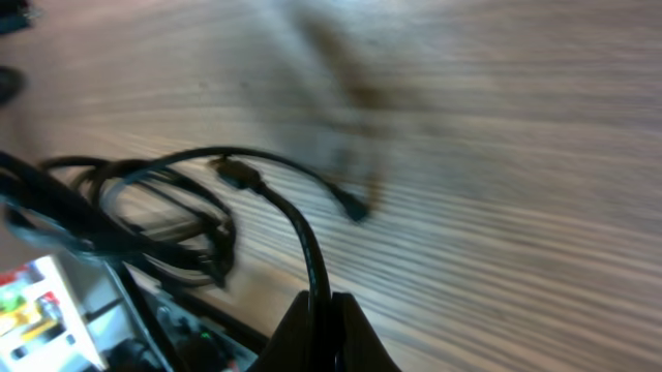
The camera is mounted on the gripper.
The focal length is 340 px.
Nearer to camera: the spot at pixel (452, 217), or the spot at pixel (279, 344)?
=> the spot at pixel (279, 344)
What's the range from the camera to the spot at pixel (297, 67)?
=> 226 mm
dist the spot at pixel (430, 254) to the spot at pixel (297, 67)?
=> 153 mm
